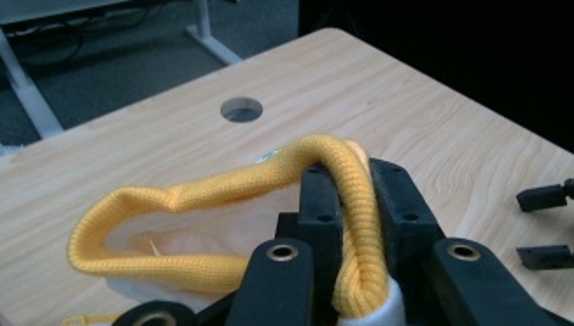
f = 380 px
i need the depth for the surface at (39, 88)
It's 144.1 cm away.
Is the surface at (84, 116) at a shallower depth than the surface at (468, 279)? Yes or no?
No.
If you measured straight from the yellow knitted cuff @ (205, 195) to the surface at (564, 228) with a ruler, what would you get?
That's roughly 37.3 cm.
Does the yellow knitted cuff @ (205, 195) sit beyond the 19 cm mark from the camera? Yes or no?
No.
